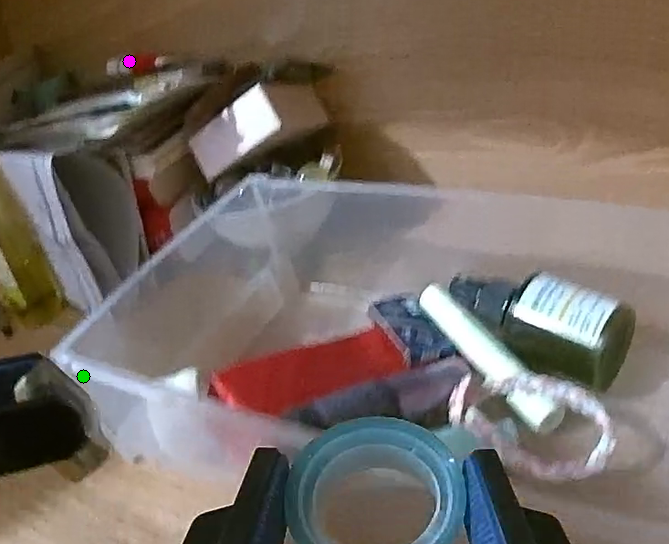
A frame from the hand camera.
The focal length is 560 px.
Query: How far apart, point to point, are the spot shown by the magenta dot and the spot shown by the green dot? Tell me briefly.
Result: 323 mm or so.
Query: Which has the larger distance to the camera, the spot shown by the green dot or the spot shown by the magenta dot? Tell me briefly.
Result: Looks like the spot shown by the magenta dot.
